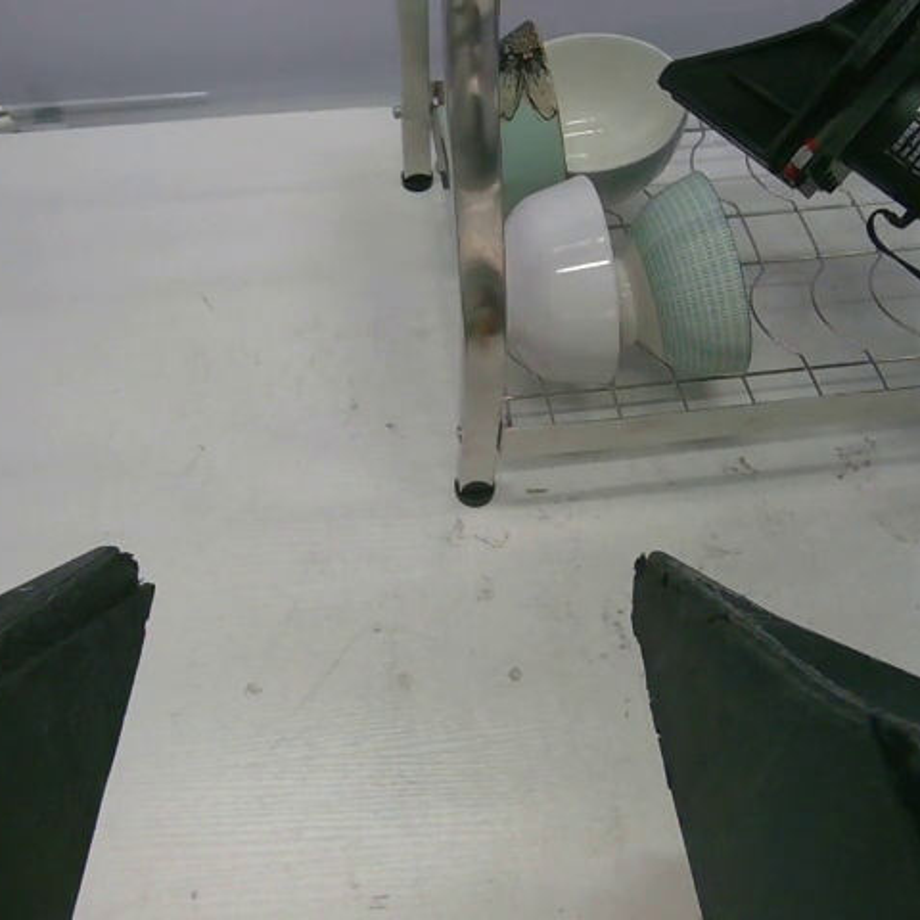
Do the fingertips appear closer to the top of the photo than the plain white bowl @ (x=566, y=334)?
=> no
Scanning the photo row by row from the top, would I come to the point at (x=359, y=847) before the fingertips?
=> no
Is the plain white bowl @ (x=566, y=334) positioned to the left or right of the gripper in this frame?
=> right
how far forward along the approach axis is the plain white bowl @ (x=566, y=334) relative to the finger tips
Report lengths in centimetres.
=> 23.2 centimetres
